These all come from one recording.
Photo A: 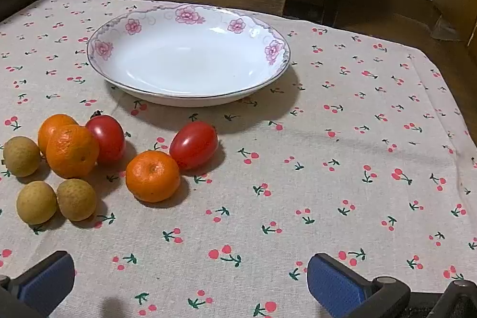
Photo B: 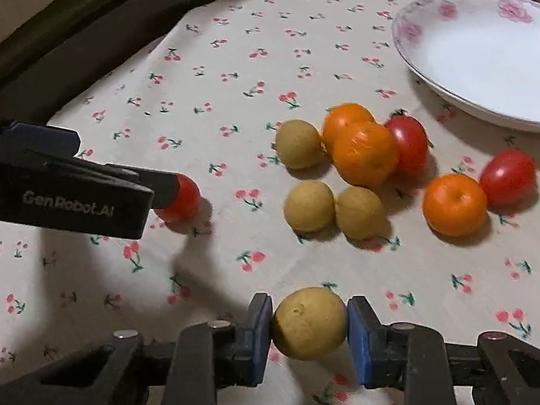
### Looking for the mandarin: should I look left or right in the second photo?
right

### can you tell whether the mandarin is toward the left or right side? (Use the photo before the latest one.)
left

